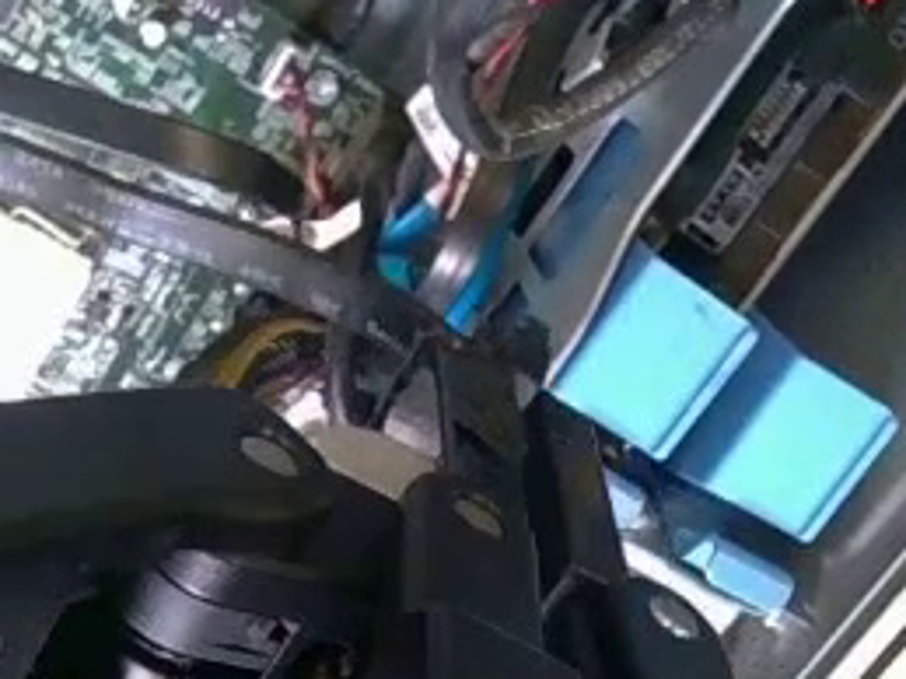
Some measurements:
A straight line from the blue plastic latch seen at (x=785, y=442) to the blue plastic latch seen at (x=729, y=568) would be 23mm long.
